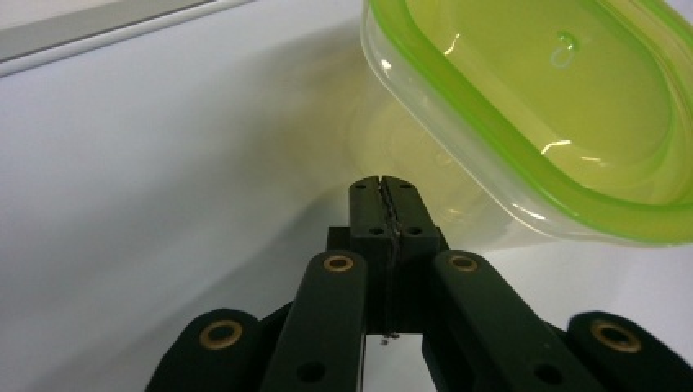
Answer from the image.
Q1. Is the spot at (224, 46) more distant from the camera than 19 cm? Return a boolean.
A1. False

Q2. Compare the spot at (125, 59) with the spot at (38, 198): which one is closer to the camera? Tell me briefly.
A2. That's the spot at (38, 198).

Q3. Can you tell how far the spot at (638, 293) is from the camera (cm)? Tell me briefly.
A3. About 14.2 cm.

Q4. is the spot at (646, 273) further away than 7 cm from cam
Return a boolean.
A4. True

Q5. Judge whether the spot at (411, 237) lies more than 5 cm away from the camera. Return a boolean.
A5. True

Q6. Any idea how far the spot at (244, 216) is from the spot at (125, 59) (cm)? Tell me briefly.
A6. They're about 6.8 cm apart.

Q7. How much distance separates the camera from the spot at (244, 216) (cm)? Tell me briefly.
A7. Maybe 10.7 cm.

